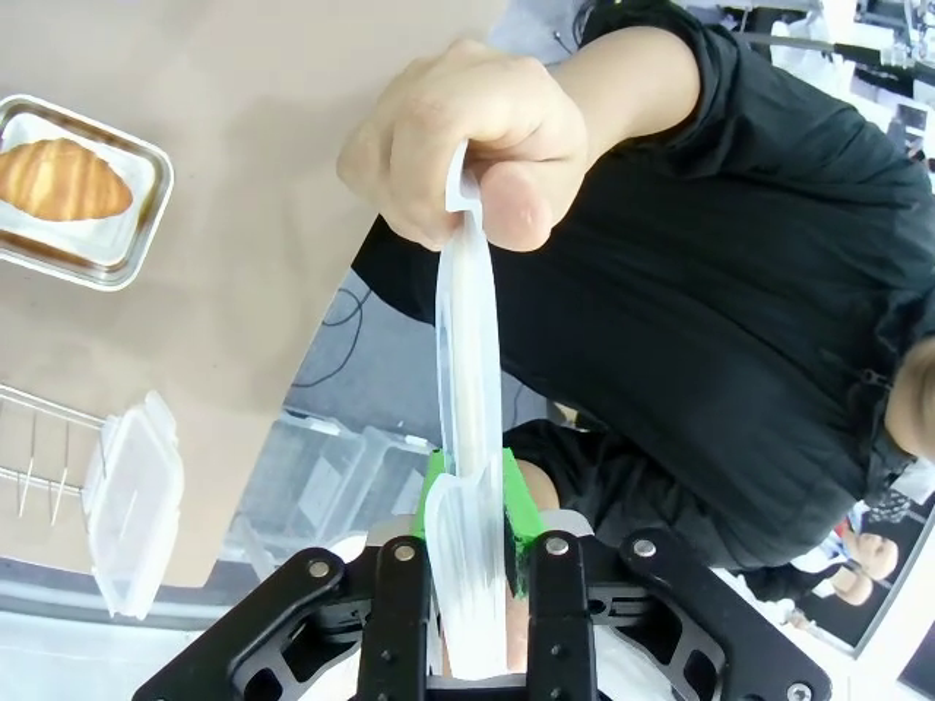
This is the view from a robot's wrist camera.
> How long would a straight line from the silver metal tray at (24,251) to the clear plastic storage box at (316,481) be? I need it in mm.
1479 millimetres
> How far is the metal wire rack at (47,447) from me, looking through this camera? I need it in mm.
415 millimetres
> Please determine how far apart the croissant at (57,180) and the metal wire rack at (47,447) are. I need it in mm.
271 millimetres
